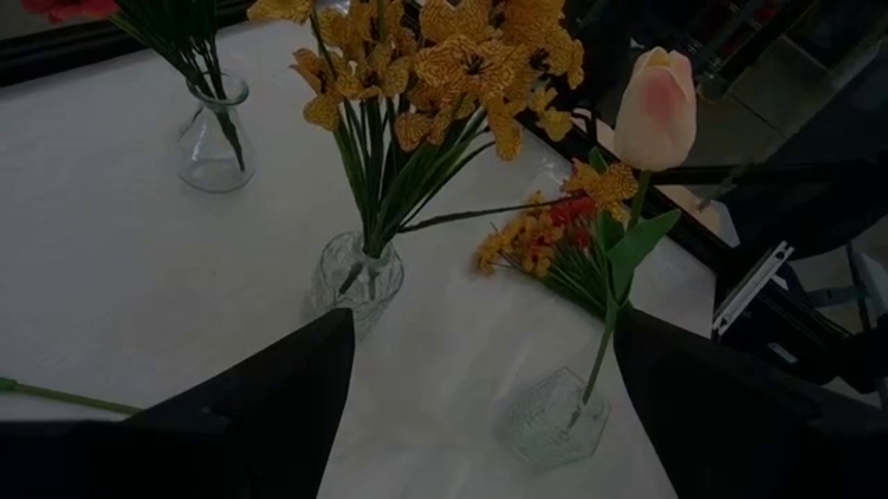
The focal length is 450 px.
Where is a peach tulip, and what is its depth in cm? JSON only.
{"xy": [655, 133], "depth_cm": 21.3}
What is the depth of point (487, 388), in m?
0.418
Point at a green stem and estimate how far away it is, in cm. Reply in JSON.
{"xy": [70, 399], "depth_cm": 28.5}
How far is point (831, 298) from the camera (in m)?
1.360
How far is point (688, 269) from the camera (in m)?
0.660
